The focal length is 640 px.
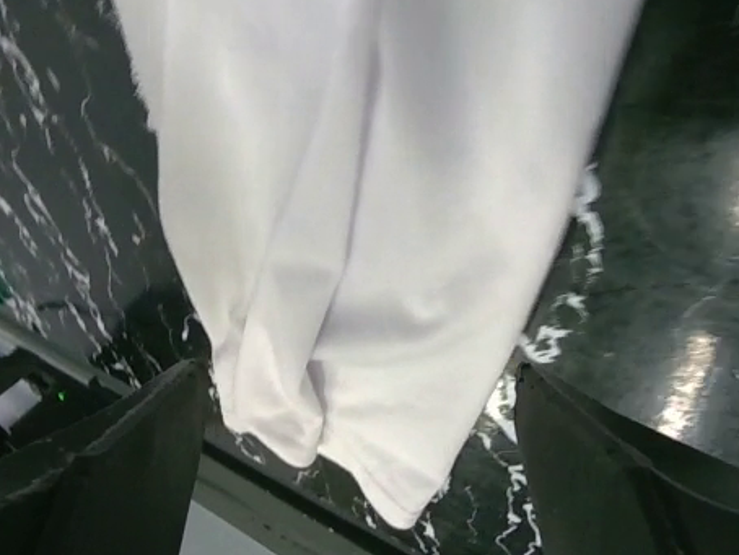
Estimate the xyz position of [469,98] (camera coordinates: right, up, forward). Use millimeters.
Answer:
(29, 51, 183)

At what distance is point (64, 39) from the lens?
0.29 metres

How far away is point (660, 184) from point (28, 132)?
338 mm

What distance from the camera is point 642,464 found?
0.09 metres

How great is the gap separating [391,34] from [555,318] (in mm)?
110

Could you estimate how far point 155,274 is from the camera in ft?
1.25

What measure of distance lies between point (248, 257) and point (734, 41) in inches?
8.24

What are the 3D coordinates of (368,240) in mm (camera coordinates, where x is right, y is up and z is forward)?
(0, 14, 244)

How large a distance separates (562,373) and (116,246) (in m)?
0.28

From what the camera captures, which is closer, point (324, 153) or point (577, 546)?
point (577, 546)

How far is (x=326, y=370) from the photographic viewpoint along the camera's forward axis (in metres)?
0.33

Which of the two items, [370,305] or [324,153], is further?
[370,305]

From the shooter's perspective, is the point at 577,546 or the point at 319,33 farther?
the point at 319,33

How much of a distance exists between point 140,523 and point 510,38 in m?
0.14

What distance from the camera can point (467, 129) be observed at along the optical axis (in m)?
0.19

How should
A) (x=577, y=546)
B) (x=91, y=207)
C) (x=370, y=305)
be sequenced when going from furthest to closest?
1. (x=91, y=207)
2. (x=370, y=305)
3. (x=577, y=546)

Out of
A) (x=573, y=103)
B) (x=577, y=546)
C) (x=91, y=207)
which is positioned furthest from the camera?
(x=91, y=207)

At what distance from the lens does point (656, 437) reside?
0.318 feet

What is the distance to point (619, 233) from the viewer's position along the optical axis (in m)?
0.19

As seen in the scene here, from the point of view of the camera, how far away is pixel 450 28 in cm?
17.4

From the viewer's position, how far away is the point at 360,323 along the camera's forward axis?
27.8 cm

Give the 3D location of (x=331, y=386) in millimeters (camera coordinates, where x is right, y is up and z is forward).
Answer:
(-20, -57, 333)

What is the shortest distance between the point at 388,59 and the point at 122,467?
13.9cm
